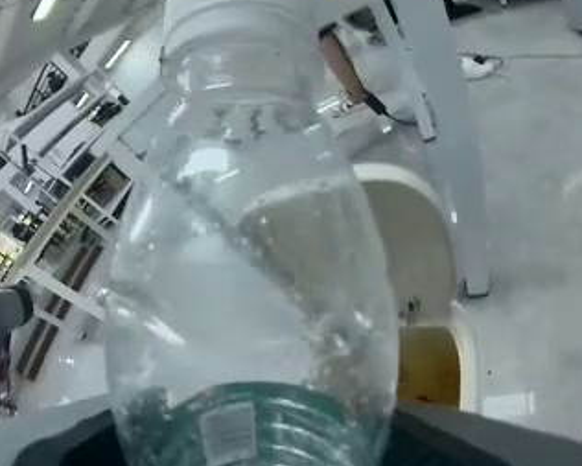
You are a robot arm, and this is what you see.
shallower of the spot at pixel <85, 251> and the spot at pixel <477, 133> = the spot at pixel <477, 133>
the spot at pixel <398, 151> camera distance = 1.16 meters
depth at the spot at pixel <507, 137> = 0.89 meters
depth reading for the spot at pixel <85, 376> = 1.45 meters
